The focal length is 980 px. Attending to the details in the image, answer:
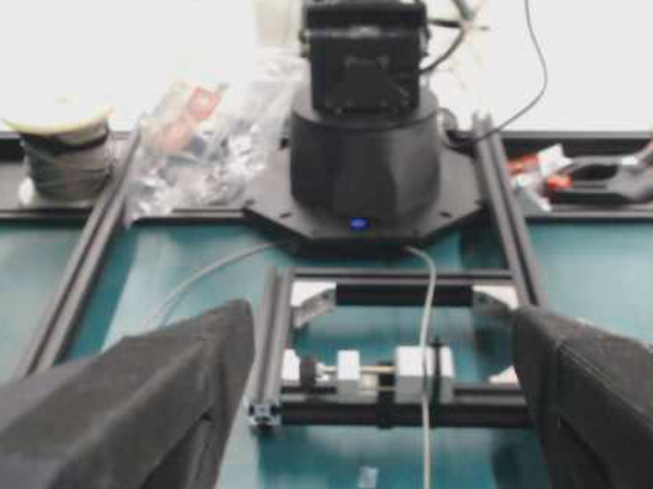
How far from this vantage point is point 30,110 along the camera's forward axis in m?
0.85

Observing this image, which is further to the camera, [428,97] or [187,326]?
[428,97]

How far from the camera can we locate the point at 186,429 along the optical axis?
13.5cm

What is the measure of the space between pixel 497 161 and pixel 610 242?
133 millimetres

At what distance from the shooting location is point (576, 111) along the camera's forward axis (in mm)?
1040

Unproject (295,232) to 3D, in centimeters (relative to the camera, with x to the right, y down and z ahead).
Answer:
(-2.4, -1.0, 76.5)

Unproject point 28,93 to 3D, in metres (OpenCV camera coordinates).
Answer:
(-0.265, -0.135, 0.890)

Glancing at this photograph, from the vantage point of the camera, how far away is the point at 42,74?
3.460 ft

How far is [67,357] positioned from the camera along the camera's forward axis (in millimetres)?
660

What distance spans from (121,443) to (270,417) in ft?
1.51

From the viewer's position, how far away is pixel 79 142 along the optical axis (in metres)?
0.84

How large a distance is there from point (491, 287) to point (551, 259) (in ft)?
0.35

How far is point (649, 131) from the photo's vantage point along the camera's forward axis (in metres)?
0.94

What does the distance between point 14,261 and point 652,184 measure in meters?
0.54

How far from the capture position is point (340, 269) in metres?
0.70

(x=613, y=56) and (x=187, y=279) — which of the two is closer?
(x=187, y=279)

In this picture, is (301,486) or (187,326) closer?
(187,326)

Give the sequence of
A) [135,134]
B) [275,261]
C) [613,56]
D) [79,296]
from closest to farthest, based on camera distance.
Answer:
[79,296], [275,261], [135,134], [613,56]

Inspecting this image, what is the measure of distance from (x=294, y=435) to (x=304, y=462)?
2.4 cm

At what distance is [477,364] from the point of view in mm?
640

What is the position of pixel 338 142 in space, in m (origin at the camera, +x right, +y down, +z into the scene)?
(0.009, -0.077, 0.748)

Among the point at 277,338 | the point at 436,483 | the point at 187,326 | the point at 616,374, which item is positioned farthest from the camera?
the point at 277,338

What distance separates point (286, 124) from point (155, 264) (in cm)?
22.6
